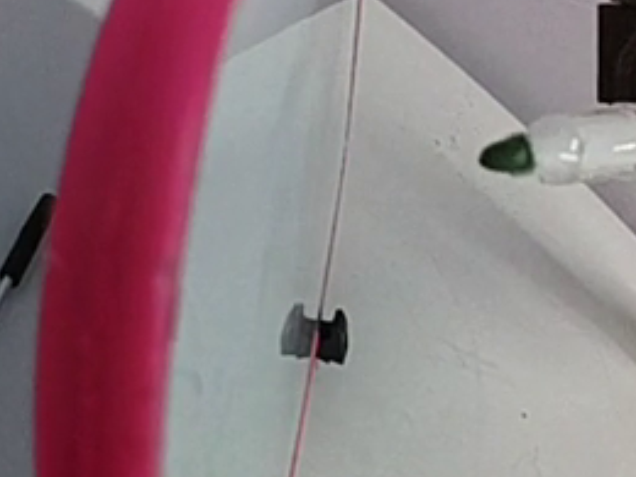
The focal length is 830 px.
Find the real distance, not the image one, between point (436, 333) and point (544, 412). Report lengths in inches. 3.9 in
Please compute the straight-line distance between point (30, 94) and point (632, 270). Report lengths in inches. 22.6 in
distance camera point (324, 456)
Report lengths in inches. 15.9 in
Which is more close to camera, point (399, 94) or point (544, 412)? Point (544, 412)
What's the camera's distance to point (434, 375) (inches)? 19.4 in
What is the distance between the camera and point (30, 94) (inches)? 17.1 in
